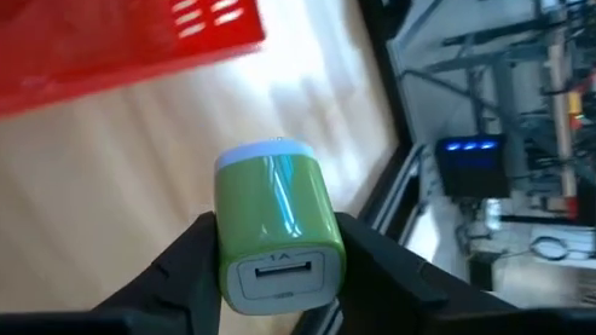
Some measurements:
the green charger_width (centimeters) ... 2.6
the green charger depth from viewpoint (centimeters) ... 8.0
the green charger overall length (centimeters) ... 4.1
